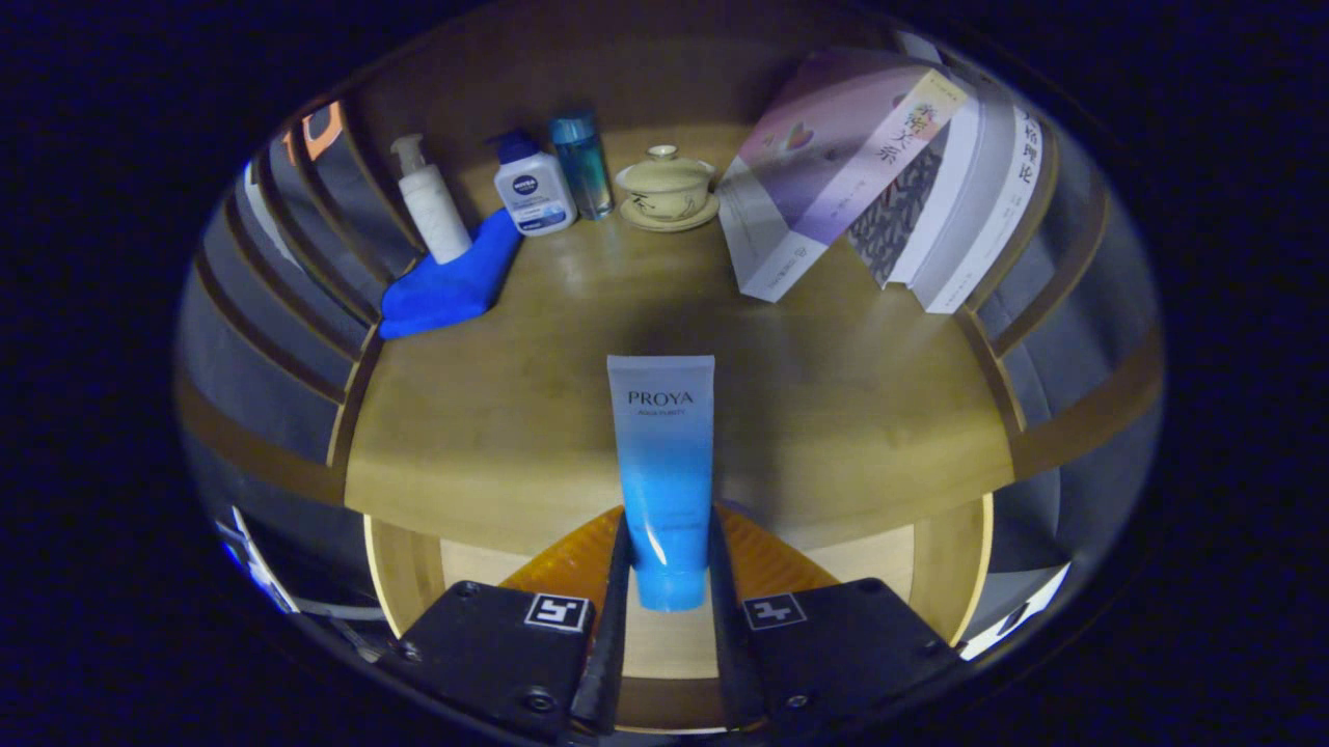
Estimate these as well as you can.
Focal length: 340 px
Which of the blue-and-white cosmetic tube or the blue tumbler leaves more empty space between itself and the bottom of the image?
the blue tumbler
On a slide of this picture viewed from its printed side, which way from the white pump bottle at (431, 202) is the blue-and-white cosmetic tube, left or right?
right
Which border of the frame, left or right, lies furthest from the white pump bottle at (431, 202)?
right
If a depth image from this camera shows near things brighter, would the blue-and-white cosmetic tube appear darker than the small white-and-blue bottle at (533, 192)?
no
Suppose the wrist-camera picture is spun 180 degrees. Of the blue tumbler or the blue-and-white cosmetic tube, which ends up closer to the image's top?
the blue-and-white cosmetic tube
